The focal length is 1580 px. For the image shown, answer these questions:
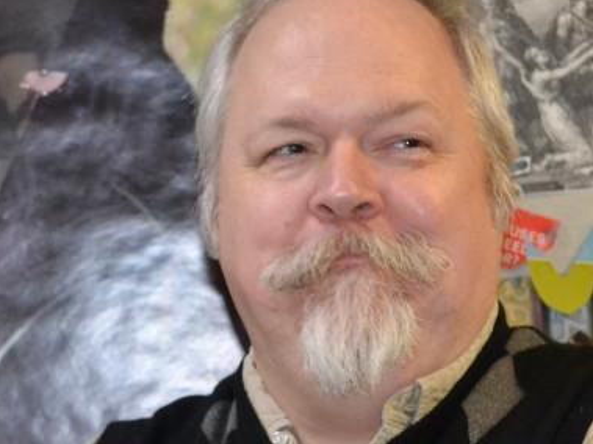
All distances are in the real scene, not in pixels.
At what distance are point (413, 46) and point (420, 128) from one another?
0.32 feet

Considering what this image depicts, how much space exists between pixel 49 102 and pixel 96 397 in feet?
1.27

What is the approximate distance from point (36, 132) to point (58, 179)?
0.22 ft

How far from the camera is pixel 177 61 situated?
2.06 metres

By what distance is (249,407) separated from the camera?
1.62 metres

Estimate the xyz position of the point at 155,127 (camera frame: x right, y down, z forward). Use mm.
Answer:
(-183, -122, 2061)

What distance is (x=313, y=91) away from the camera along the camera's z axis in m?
1.55

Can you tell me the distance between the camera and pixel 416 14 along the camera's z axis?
5.31 feet

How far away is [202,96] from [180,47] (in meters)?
0.35

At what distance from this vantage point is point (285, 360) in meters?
1.56

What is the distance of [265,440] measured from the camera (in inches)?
61.9

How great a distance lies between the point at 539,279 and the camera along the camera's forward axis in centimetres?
204

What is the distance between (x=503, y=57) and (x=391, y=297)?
2.21 ft

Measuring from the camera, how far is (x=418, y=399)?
1.52 metres

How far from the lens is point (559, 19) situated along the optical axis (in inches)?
82.2

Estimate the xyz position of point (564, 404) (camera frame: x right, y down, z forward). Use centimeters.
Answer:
(25, 17, 145)

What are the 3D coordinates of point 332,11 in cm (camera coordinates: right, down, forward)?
(4, -21, 160)

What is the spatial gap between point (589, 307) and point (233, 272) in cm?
63
